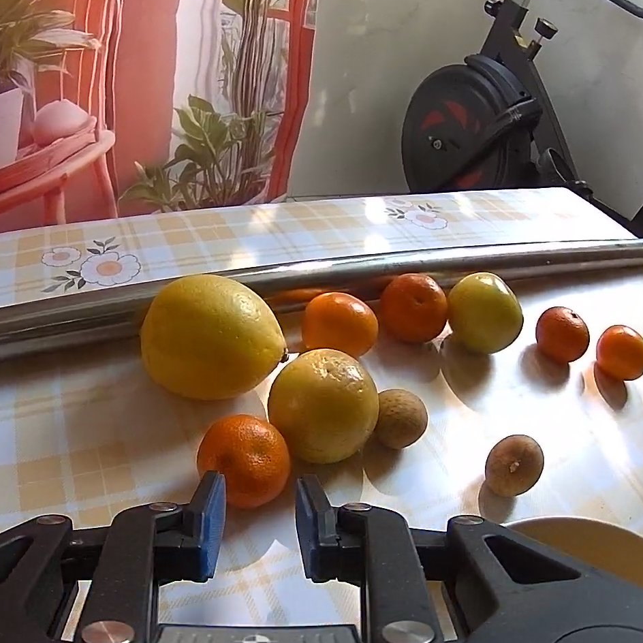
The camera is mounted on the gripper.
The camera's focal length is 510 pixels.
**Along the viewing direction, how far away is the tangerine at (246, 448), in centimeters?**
About 18 centimeters.

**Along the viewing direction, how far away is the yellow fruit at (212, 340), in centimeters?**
About 21 centimeters.

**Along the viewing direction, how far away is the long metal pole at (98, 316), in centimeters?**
About 24 centimeters.

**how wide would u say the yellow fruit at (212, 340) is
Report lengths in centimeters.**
About 6 centimeters.

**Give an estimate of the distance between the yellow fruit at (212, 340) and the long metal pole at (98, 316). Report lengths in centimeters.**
About 7 centimeters.

